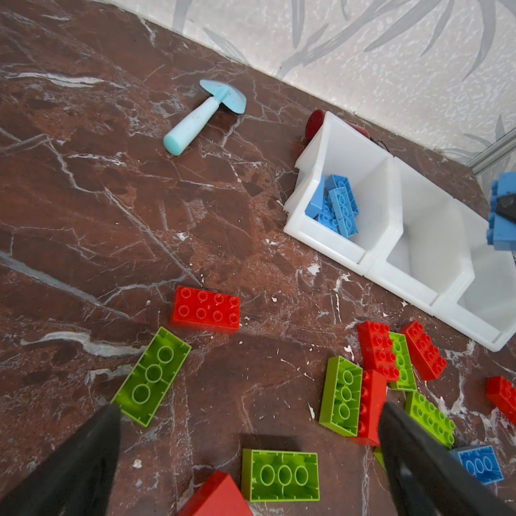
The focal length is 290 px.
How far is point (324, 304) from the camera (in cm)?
36.0
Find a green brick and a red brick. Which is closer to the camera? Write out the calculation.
Green brick: pixel (152, 377), depth ≈ 23.2 cm
Red brick: pixel (206, 308), depth ≈ 27.3 cm
Comparison: 23.2 < 27.3
Closer to the camera: green brick
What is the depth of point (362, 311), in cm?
38.2
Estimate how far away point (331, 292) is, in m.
0.372
